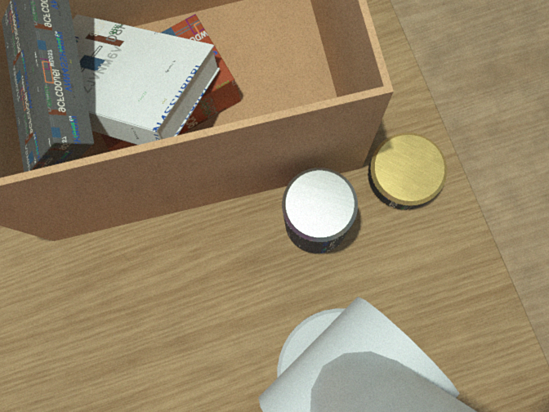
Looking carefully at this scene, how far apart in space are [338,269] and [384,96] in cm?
24.5

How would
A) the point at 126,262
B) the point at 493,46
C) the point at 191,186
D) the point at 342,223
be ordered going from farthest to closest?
1. the point at 493,46
2. the point at 126,262
3. the point at 191,186
4. the point at 342,223

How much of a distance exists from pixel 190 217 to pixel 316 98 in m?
0.211

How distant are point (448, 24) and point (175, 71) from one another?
1.034 meters

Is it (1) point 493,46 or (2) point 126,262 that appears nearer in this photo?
(2) point 126,262

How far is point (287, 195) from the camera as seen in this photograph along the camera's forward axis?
0.505 metres

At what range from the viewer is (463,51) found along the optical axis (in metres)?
1.323

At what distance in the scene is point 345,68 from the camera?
53.9 centimetres

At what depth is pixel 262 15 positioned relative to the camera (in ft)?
2.178

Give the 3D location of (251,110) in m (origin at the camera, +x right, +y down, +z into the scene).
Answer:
(-0.029, -0.118, 0.638)

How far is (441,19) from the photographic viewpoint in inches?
52.91

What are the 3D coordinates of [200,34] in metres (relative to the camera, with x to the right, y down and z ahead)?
(-0.085, -0.197, 0.593)

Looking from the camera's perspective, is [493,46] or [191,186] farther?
[493,46]

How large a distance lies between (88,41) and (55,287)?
28.6 centimetres

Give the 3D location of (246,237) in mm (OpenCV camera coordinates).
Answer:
(-33, 37, 610)

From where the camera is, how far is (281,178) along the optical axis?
0.580m

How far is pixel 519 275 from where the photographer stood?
3.950 ft

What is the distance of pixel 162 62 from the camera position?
541 mm

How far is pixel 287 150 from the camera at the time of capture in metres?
0.488

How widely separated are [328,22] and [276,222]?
0.766 feet

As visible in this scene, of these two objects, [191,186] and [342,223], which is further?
[191,186]

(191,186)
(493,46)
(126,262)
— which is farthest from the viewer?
(493,46)

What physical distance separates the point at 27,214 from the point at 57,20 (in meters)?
0.190
